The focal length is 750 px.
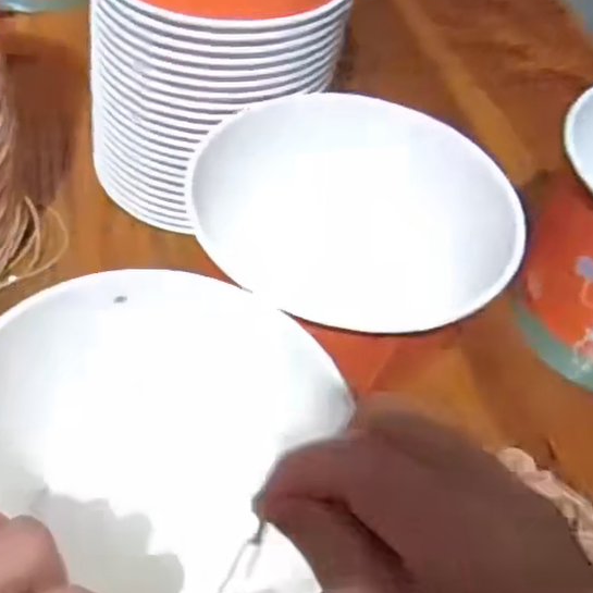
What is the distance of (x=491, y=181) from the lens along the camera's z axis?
402 mm

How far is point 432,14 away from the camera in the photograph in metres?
0.792

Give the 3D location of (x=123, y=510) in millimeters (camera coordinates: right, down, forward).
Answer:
(-93, 114, 389)

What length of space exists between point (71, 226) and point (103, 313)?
20.3cm

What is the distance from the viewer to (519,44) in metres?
0.751

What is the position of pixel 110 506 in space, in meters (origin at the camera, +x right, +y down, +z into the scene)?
(-0.100, 0.112, 0.389)

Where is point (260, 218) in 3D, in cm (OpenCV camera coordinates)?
(-2.0, -4.1, 38.6)

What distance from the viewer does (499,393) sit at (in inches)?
22.27

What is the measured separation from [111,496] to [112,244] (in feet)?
0.660

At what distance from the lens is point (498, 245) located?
38.1 cm

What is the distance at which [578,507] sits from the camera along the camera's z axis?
0.416m

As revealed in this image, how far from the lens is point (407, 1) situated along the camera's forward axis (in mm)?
794

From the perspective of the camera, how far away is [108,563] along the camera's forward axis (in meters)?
0.383

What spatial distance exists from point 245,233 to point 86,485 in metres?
0.160

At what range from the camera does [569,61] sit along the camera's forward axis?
28.60 inches
